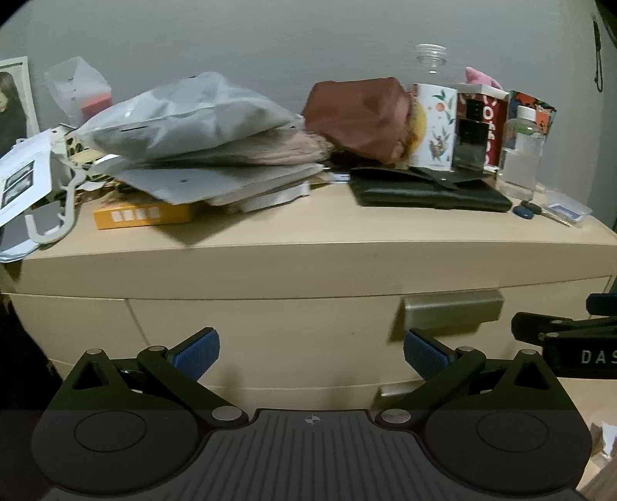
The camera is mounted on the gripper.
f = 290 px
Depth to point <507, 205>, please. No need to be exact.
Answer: 241 mm.
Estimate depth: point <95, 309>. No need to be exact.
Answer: 220 mm.
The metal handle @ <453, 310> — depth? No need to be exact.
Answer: 212 mm.
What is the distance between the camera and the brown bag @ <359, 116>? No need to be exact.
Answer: 301 mm.
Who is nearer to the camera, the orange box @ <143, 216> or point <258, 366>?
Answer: The orange box @ <143, 216>.
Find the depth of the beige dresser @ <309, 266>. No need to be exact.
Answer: 201 mm.
